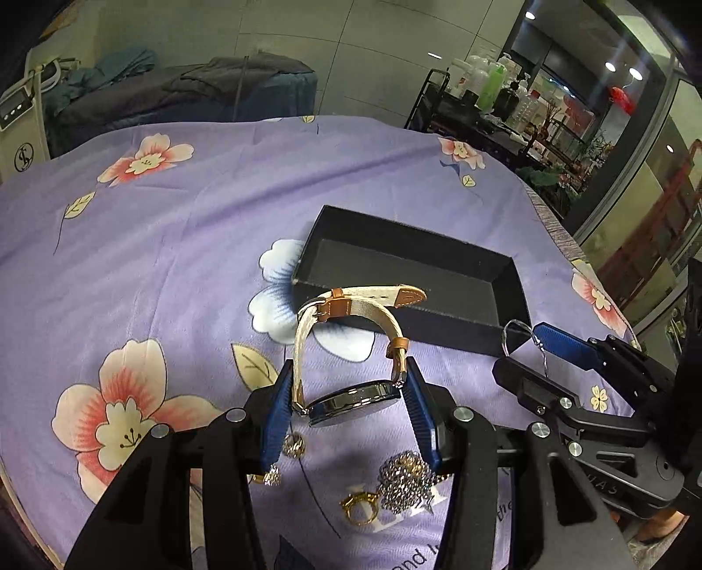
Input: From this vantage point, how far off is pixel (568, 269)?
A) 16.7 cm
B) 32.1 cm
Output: B)
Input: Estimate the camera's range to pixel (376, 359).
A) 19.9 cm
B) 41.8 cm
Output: A)
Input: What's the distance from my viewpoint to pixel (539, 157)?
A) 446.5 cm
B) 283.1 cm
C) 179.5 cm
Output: B)
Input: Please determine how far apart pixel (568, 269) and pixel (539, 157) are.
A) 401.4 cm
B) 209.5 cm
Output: A)
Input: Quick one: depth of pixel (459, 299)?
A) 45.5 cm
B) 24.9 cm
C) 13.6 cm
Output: B)
